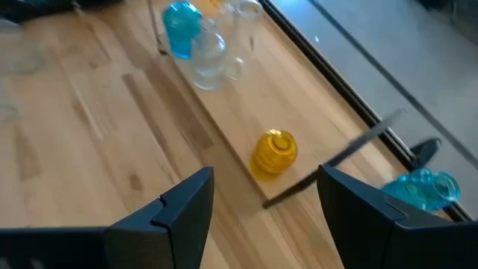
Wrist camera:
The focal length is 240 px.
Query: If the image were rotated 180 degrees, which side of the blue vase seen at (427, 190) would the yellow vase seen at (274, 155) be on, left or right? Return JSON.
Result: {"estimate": "right"}
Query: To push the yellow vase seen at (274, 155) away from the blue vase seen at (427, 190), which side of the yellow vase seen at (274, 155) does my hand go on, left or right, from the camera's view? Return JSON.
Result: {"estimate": "right"}
